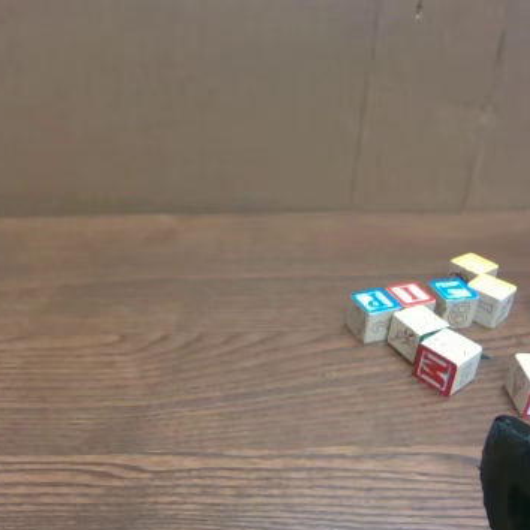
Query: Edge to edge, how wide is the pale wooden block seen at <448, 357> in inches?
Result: 1.6
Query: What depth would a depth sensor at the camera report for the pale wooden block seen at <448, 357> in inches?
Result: 13.0
